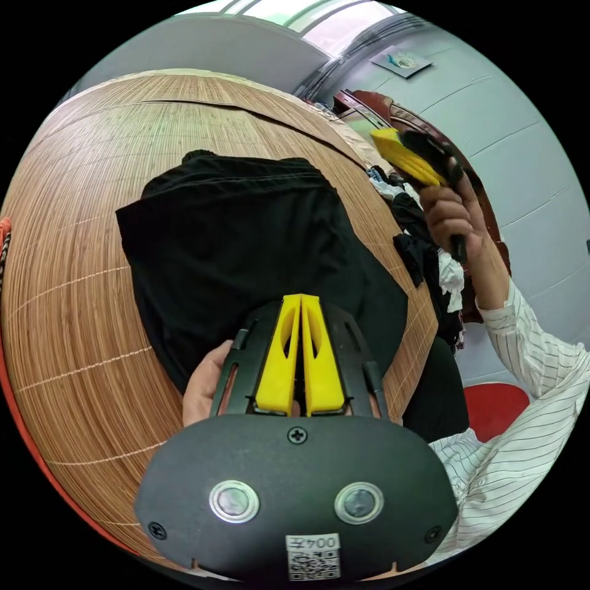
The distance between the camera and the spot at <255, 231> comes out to 202 mm.
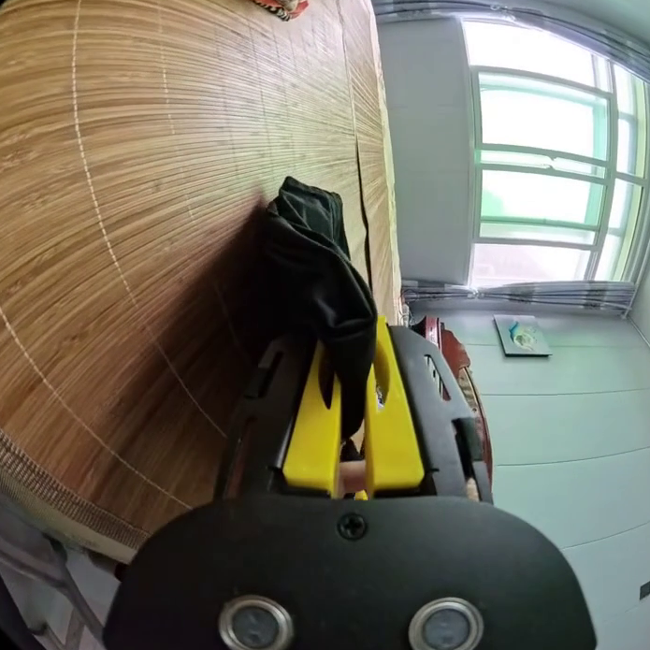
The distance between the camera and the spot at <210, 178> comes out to 259 mm.
